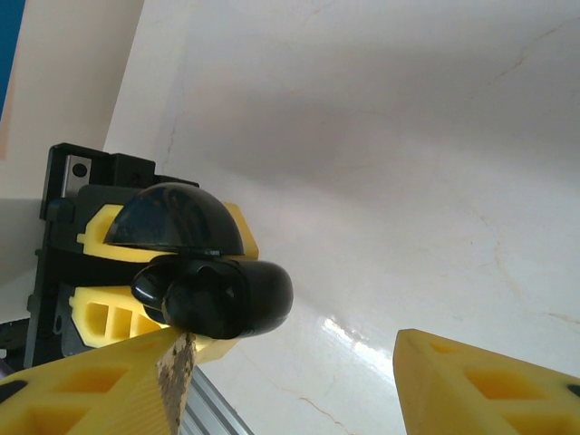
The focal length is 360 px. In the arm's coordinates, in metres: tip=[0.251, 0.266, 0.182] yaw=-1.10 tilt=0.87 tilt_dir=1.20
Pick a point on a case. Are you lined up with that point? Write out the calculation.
Case: at (232, 294)
Going straight down, the gripper lands at: (457, 301)
Gap right in the picture ≈ -0.004 m
Gap up in the picture ≈ 0.014 m
Picture right, in the arm's axes = (cos(yaw), sin(yaw)) = (cos(-1.10), sin(-1.10)) = (0.454, -0.891)
Picture up, in the arm's axes = (-sin(yaw), cos(yaw)) = (0.891, 0.454)
Move = gap right × picture right + gap up × picture up = -0.004 × (0.454, -0.891) + 0.014 × (0.891, 0.454) = (0.011, 0.010) m
New position = tip + move = (0.251, 0.266) + (0.011, 0.010) = (0.262, 0.276) m
Length of the move = √(0.011² + 0.010²) = 0.015 m
Lined up (within 0.02 m)? 0.015 < 0.02, so yes
